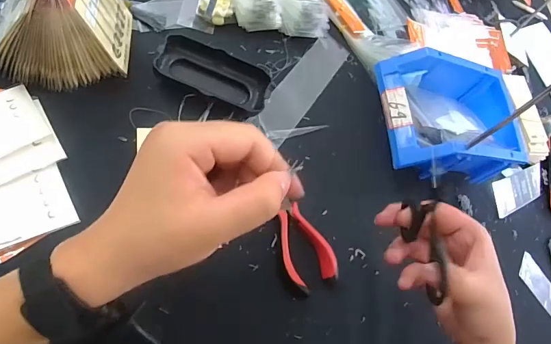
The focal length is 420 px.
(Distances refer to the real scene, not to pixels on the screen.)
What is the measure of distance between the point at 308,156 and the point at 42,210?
0.254m

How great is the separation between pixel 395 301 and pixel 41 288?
1.074ft

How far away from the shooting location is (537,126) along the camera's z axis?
558mm

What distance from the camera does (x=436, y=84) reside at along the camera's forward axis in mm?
499

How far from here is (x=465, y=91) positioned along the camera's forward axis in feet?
1.645

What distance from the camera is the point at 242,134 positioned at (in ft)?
0.745

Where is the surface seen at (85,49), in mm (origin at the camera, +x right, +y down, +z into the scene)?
(-153, -102, 312)

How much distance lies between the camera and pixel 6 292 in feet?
0.756

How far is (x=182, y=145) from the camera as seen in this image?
215 millimetres

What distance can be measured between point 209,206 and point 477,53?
1.836 ft

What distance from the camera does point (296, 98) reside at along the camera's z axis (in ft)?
1.436

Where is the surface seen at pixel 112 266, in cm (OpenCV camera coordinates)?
(-8.4, 5.2, 20.8)

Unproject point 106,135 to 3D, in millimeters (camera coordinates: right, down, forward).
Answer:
(-147, -32, 346)

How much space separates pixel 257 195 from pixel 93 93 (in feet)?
0.744

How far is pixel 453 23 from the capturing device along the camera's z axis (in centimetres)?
61.3

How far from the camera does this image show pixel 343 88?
471mm
